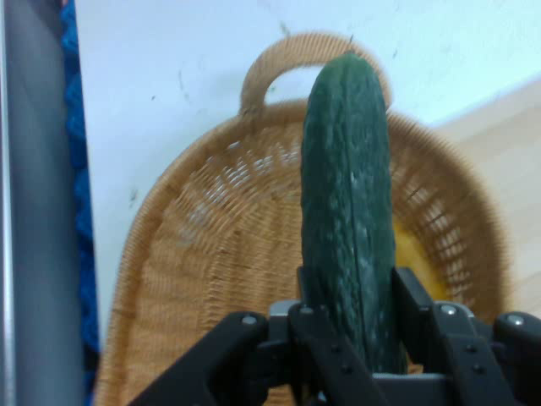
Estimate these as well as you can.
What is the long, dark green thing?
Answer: a cucumber
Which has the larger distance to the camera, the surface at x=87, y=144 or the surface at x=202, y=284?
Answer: the surface at x=87, y=144
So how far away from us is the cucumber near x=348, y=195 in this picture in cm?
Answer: 16.6 centimeters
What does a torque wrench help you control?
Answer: how tightly a bolt is turned
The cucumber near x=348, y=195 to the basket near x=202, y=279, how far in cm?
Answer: 27.0 centimeters
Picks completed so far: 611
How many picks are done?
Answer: 611 picks have been completed so far.
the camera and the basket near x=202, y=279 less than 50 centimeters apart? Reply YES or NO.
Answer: YES
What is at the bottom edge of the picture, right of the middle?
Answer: It's part of a black gripper.
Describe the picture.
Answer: A black gripper holds a cucumber above a woven basket with a looped handle, which sits on a white surface.
